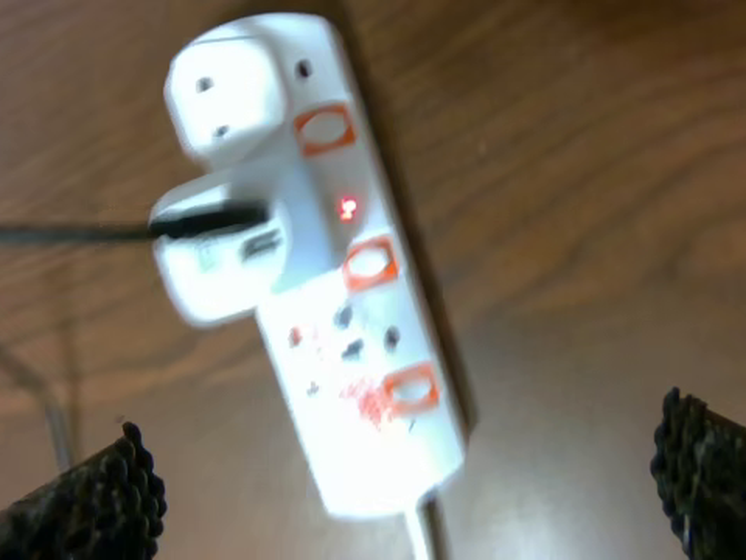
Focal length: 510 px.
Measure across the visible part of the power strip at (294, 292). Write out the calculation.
Physical size ≈ 20.6 cm
Edge pixels: (211, 32), (366, 516)
Size in the image = √((366 − 211)² + (516 − 32)²) = 508 px
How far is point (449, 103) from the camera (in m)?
0.205
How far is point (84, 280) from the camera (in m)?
0.261
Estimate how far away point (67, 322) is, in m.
0.268
